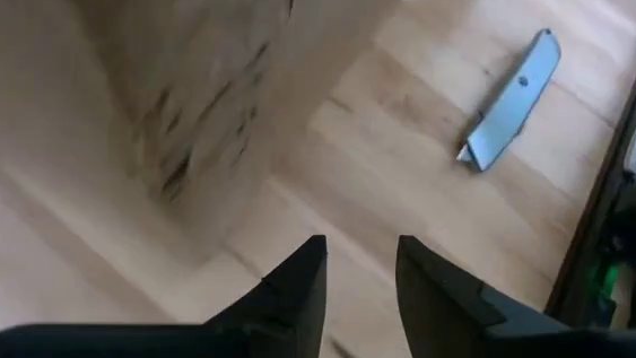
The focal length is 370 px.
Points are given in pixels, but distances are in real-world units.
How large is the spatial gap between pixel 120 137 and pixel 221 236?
7.9 cm

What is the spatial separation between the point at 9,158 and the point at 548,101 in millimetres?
361

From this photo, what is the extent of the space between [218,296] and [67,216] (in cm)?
8.5

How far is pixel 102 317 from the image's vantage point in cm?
17.0

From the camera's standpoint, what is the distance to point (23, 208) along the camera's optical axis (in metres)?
0.18

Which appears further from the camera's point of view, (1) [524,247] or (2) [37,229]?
(1) [524,247]

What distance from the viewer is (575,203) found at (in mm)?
257

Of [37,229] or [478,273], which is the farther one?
[478,273]

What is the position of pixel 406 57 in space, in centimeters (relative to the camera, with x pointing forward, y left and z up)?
(27.3, -6.6, 9.1)

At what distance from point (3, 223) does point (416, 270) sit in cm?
19.5

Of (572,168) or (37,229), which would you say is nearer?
(37,229)

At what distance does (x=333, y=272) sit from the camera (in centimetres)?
20.2

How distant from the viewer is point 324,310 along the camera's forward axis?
0.09 meters

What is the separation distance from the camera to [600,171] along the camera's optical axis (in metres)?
0.27

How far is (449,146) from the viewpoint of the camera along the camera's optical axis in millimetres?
251

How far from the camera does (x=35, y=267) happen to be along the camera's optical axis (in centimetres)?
17.1

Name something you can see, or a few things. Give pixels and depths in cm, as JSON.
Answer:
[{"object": "grey utility knife", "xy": [512, 102], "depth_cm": 25.6}]

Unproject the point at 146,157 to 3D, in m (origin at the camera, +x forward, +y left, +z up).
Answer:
(0.201, 0.094, 0.012)
